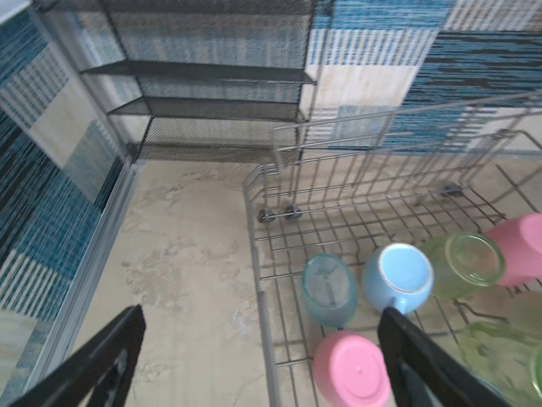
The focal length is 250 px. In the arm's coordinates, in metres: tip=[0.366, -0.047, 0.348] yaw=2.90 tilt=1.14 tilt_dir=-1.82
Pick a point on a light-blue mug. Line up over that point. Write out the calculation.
Light-blue mug: pixel (398, 273)
Spot straight below the gripper: (256, 372)
Gap right in the image ≈ 0.171 m
Gap up in the image ≈ 0.080 m
Image right, in the arm's axes = (cos(yaw), sin(yaw)) = (cos(2.90), sin(2.90)) = (-0.971, 0.239)
Image up, in the arm's axes = (-sin(yaw), cos(yaw)) = (-0.239, -0.971)
Move = gap right · image right + gap up · image up = 0.171 · (-0.971, 0.239) + 0.080 · (-0.239, -0.971) = (-0.185, -0.037) m
New position = tip + move = (0.366, -0.047) + (-0.185, -0.037) = (0.181, -0.084) m
Length of the move = √((-0.185)² + (-0.037)²) = 0.189 m
Lined up to begin with (within 0.02 m)? 0.189 ≥ 0.02, so no
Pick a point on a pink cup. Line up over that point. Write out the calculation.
Pink cup: pixel (537, 243)
Spot straight below the gripper: (256, 372)
Gap right in the image ≈ 0.354 m
Gap up in the image ≈ 0.111 m
Image right, in the arm's axes = (cos(yaw), sin(yaw)) = (cos(2.90), sin(2.90)) = (-0.971, 0.239)
Image up, in the arm's axes = (-sin(yaw), cos(yaw)) = (-0.239, -0.971)
Move = gap right · image right + gap up · image up = 0.354 · (-0.971, 0.239) + 0.111 · (-0.239, -0.971) = (-0.370, -0.023) m
New position = tip + move = (0.366, -0.047) + (-0.370, -0.023) = (-0.004, -0.070) m
Length of the move = √((-0.370)² + (-0.023)²) = 0.371 m
Lined up to begin with (within 0.02 m)? 0.371 ≥ 0.02, so no
